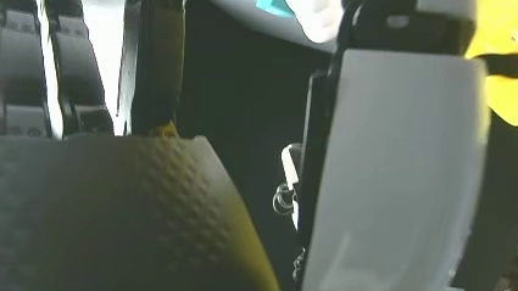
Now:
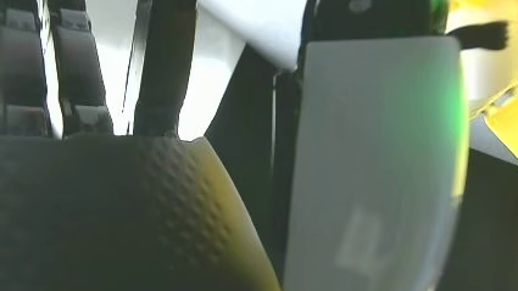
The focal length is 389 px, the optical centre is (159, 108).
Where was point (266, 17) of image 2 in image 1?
out of view
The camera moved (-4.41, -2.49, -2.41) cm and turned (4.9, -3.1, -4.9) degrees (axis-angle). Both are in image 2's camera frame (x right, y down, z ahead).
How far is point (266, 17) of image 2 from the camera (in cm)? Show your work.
Same point in image 1: out of view, so can't triangulate
Estimated depth: about 42.1 cm
